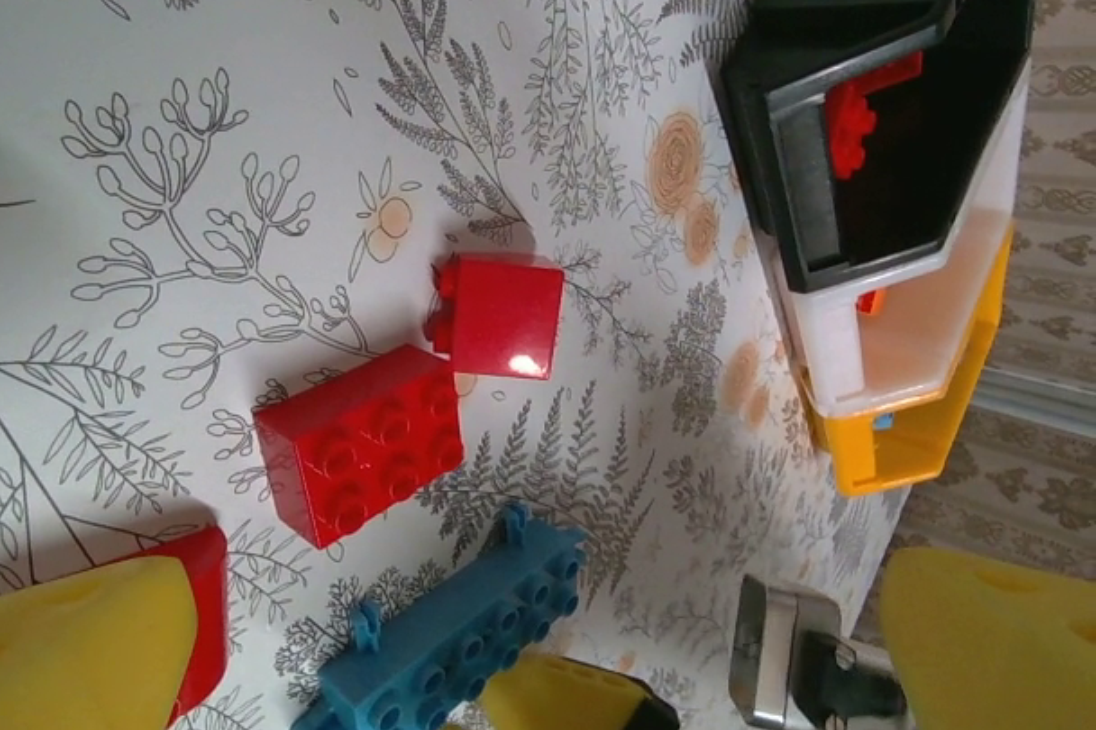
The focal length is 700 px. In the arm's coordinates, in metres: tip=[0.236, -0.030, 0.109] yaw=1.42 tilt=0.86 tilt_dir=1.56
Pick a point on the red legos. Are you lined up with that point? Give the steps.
Red legos: at (361, 440)
Where the gripper would land if lowered straight down: (200, 389)
Error right in the picture ≈ 0.027 m
Error up in the picture ≈ -0.017 m
Picture right, in the arm's axes = (cos(yaw), sin(yaw)) = (cos(1.42), sin(1.42)) = (0.150, 0.989)
Picture up, in the arm's axes = (-sin(yaw), cos(yaw)) = (-0.989, 0.150)
Move = error right * picture right + error up * picture up = 0.027 * (0.150, 0.989) + (-0.017) * (-0.989, 0.150) = (0.021, 0.024) m
Goal = tip + move = (0.236, -0.030) + (0.021, 0.024) = (0.257, -0.006) m
Length of the move = sqrt(0.021^2 + 0.024^2) = 0.032 m
Lined up (within 0.02 m)? 0.032 >= 0.02, so no
